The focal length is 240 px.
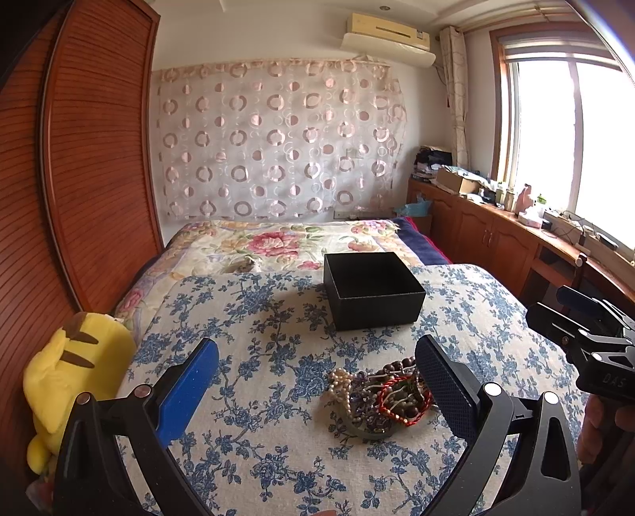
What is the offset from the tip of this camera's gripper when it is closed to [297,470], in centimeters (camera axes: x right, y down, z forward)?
(-1.8, 14.6, 3.5)

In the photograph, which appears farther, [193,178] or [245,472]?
[193,178]

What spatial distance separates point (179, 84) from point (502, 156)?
2805 millimetres

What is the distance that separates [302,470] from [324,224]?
1.396 metres

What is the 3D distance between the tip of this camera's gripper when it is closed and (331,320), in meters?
0.226

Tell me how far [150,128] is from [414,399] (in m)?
2.484

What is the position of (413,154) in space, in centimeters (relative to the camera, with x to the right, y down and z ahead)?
(93.7, -112.9, 206.6)

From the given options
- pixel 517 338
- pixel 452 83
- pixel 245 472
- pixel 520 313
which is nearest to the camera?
pixel 245 472

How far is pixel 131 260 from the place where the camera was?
0.887 m

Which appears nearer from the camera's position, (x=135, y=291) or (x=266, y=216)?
(x=135, y=291)

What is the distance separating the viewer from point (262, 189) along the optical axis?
203.6 cm

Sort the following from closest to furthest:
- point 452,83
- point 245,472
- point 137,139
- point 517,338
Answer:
point 245,472
point 517,338
point 137,139
point 452,83

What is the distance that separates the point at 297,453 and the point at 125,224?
3.685 ft

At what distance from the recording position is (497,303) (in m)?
0.378

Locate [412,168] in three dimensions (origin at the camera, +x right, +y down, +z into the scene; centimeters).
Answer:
(94.5, -100.2, 214.1)

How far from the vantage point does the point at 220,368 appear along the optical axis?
0.872ft

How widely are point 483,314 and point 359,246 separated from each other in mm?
944

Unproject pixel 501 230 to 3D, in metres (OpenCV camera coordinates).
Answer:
(1.147, -0.245, 1.188)

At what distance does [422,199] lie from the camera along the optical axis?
1974 mm

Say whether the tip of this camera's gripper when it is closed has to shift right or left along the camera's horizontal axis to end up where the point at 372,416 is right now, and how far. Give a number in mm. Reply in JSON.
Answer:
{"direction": "right", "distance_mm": 55}

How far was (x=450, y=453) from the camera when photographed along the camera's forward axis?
0.545 feet

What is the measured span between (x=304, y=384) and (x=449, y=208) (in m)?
1.866

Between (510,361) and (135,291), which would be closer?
(510,361)

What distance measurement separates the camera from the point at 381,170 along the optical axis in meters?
2.092

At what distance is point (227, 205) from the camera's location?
80.35 inches

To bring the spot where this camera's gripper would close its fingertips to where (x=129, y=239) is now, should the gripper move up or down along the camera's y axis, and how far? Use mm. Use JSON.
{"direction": "up", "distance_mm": 174}

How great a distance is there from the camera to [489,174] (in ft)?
5.209
